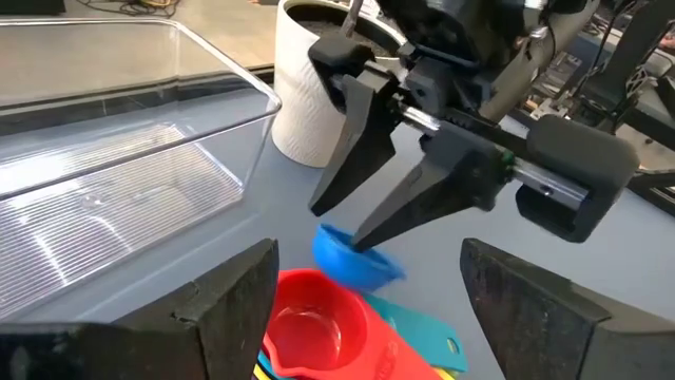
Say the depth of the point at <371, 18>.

I'd say 36.4 centimeters.

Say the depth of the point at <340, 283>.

I'd say 17.6 centimeters.

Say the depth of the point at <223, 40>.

I'd say 239.2 centimeters.

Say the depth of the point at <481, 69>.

I'd say 16.7 centimeters.

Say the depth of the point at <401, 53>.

I'd say 19.3 centimeters.

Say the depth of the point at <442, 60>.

I'd say 17.8 centimeters.

